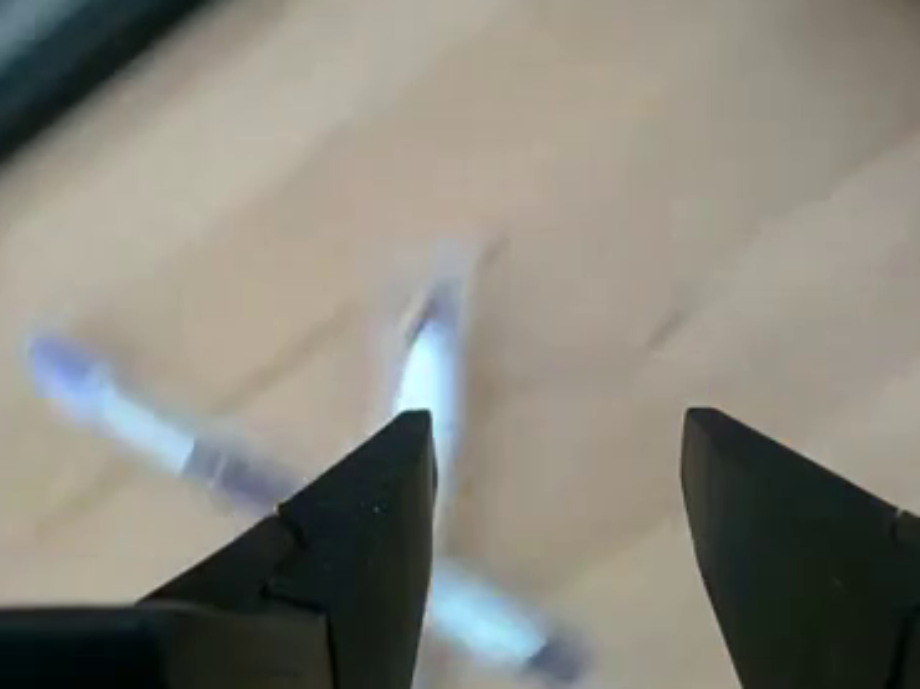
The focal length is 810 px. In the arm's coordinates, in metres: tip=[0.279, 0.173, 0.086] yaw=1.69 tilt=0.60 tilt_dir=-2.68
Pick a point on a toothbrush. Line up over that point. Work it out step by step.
Toothbrush: pixel (481, 620)
Going straight down, the gripper lands at: (606, 450)
Error right in the image ≈ -0.031 m
Error up in the image ≈ -0.041 m
Image right, in the arm's axes = (cos(yaw), sin(yaw)) = (cos(1.69), sin(1.69)) = (-0.119, 0.993)
Image up, in the arm's axes = (-sin(yaw), cos(yaw)) = (-0.993, -0.119)
Move = error right * image right + error up * image up = -0.031 * (-0.119, 0.993) + (-0.041) * (-0.993, -0.119) = (0.044, -0.026) m
Target = tip + move = (0.279, 0.173) + (0.044, -0.026) = (0.323, 0.147) m
Distance to move = sqrt(0.044^2 + (-0.026)^2) = 0.051 m
Lined up before the move (within 0.02 m)? 0.051 >= 0.02, so no
